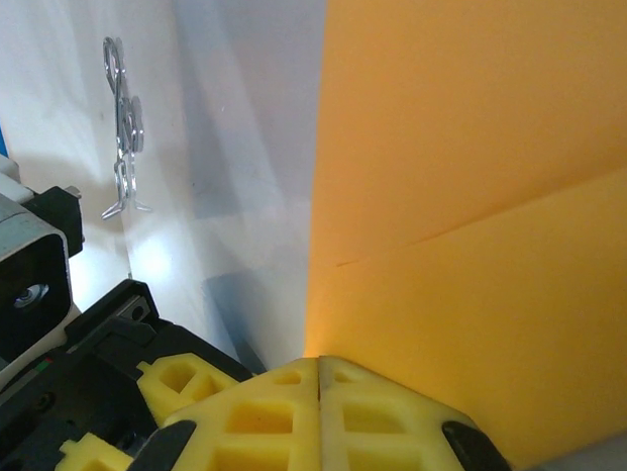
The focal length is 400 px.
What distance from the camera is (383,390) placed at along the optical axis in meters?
0.073

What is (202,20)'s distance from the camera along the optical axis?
14.1cm

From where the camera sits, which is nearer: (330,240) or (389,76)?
(389,76)

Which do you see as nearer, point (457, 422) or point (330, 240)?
point (457, 422)

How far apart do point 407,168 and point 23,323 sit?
126mm

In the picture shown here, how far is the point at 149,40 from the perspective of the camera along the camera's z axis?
8.68 inches

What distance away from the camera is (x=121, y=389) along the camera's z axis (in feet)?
0.469

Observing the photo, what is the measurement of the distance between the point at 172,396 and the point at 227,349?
0.220ft

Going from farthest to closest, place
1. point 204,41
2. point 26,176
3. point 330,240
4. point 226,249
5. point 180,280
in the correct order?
point 26,176, point 180,280, point 226,249, point 204,41, point 330,240

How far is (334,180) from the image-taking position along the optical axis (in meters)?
0.086

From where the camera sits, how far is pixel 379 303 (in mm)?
79

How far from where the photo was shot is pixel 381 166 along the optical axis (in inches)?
2.84

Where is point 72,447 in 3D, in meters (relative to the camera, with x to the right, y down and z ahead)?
(-0.071, 0.062, 0.116)

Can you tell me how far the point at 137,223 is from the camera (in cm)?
45.6

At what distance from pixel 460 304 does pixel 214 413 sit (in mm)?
44

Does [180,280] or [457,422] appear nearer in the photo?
[457,422]

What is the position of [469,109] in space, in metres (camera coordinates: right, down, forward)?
(0.021, -0.017, 0.054)

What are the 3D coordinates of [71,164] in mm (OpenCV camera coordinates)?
(-364, -107, 592)

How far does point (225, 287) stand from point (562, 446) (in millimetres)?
146

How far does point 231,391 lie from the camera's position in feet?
0.240

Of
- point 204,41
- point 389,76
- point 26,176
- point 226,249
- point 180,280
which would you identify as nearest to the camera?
point 389,76

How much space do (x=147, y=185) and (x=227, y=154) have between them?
8.37 inches

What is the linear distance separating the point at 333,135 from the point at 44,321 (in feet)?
0.385
